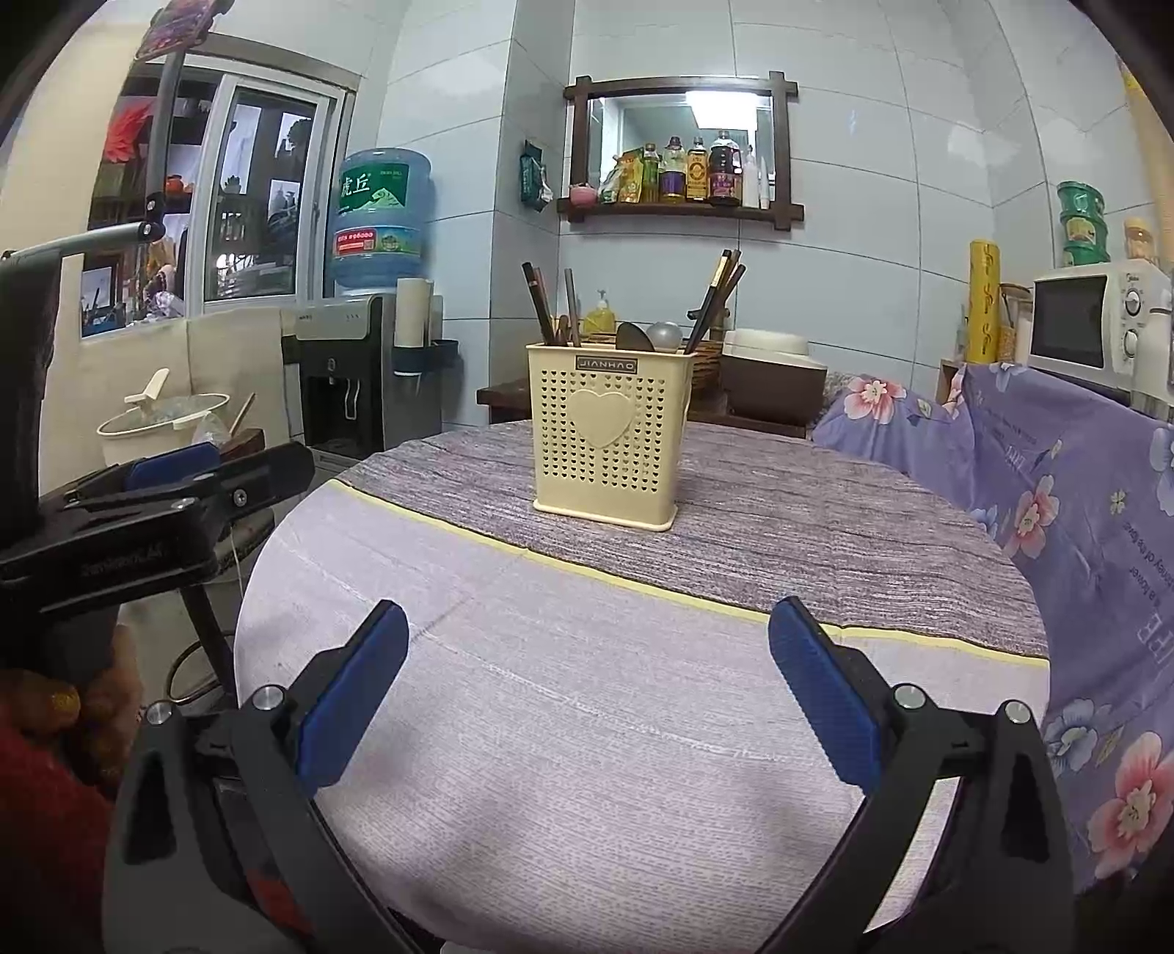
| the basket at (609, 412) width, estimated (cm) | 13.2 |
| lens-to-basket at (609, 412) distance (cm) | 37.5 |
